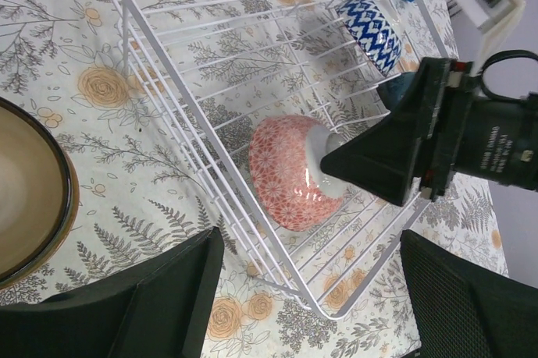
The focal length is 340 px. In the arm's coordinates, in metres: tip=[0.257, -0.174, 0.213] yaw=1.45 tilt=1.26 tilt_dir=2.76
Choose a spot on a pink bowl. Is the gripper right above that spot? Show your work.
Pink bowl: pixel (299, 194)
Spot straight below the gripper: (171, 262)
Error right in the picture ≈ 0.068 m
Error up in the picture ≈ 0.053 m
Picture right, in the arm's axes = (cos(yaw), sin(yaw)) = (cos(1.45), sin(1.45)) = (0.121, 0.993)
Picture up, in the arm's axes = (-sin(yaw), cos(yaw)) = (-0.993, 0.121)
Move = error right · picture right + error up · picture up = 0.068 · (0.121, 0.993) + 0.053 · (-0.993, 0.121) = (-0.044, 0.074) m
Goal = tip + move = (0.257, -0.174) + (-0.044, 0.074) = (0.213, -0.100) m
Distance to move = √((-0.044)² + 0.074²) = 0.086 m
Lined up (within 0.02 m)? 0.086 ≥ 0.02, so no
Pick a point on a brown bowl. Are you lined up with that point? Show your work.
Brown bowl: pixel (30, 195)
Spot straight below the gripper: (171, 262)
Error right in the picture ≈ -0.104 m
Error up in the picture ≈ 0.031 m
Picture right, in the arm's axes = (cos(yaw), sin(yaw)) = (cos(1.45), sin(1.45)) = (0.121, 0.993)
Picture up, in the arm's axes = (-sin(yaw), cos(yaw)) = (-0.993, 0.121)
Move = error right · picture right + error up · picture up = -0.104 · (0.121, 0.993) + 0.031 · (-0.993, 0.121) = (-0.043, -0.100) m
Goal = tip + move = (0.257, -0.174) + (-0.043, -0.100) = (0.214, -0.274) m
Distance to move = √((-0.043)² + (-0.100)²) = 0.109 m
Lined up (within 0.02 m)? 0.109 ≥ 0.02, so no
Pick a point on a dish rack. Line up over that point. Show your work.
Dish rack: pixel (182, 29)
Spot straight below the gripper: (171, 262)
Error right in the picture ≈ -0.024 m, ignoring height (the point only appears right of the landing spot because of the viewpoint)
Error up in the picture ≈ 0.227 m
Picture right, in the arm's axes = (cos(yaw), sin(yaw)) = (cos(1.45), sin(1.45)) = (0.121, 0.993)
Picture up, in the arm's axes = (-sin(yaw), cos(yaw)) = (-0.993, 0.121)
Move = error right · picture right + error up · picture up = -0.024 · (0.121, 0.993) + 0.227 · (-0.993, 0.121) = (-0.228, 0.004) m
Goal = tip + move = (0.257, -0.174) + (-0.228, 0.004) = (0.029, -0.170) m
Distance to move = √((-0.228)² + 0.004²) = 0.228 m
Already lined up (within 0.02 m)? 0.228 ≥ 0.02, so no
